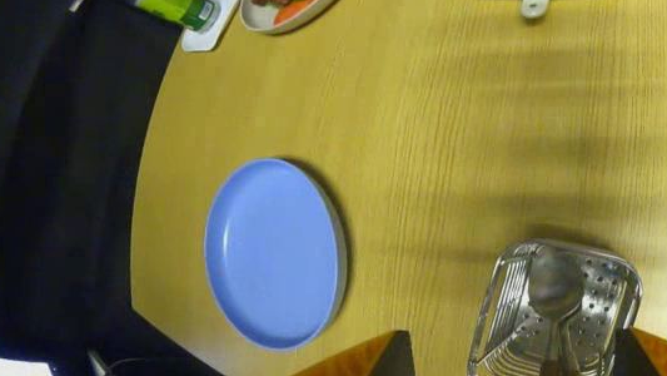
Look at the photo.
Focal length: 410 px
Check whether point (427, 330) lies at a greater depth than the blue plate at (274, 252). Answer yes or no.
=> no
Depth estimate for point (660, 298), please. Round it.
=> Around 20 cm.
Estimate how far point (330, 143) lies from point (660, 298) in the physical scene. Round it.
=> Just about 33 cm.
